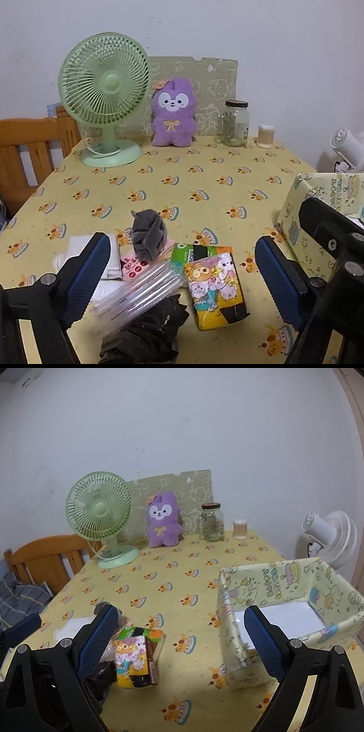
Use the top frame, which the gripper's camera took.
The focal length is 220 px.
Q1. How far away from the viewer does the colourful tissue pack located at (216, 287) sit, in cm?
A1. It's about 18.8 centimeters away.

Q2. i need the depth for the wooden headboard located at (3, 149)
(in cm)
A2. Roughly 66.8 centimeters.

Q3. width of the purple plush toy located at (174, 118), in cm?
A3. I'd say 12.8 centimeters.

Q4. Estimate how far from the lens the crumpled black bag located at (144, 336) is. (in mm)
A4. The crumpled black bag located at (144, 336) sits about 137 millimeters away.

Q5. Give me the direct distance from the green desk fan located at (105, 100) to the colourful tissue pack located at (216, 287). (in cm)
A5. The distance is about 39.8 centimeters.

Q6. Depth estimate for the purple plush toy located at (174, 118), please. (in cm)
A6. Somewhere near 61.5 centimeters.

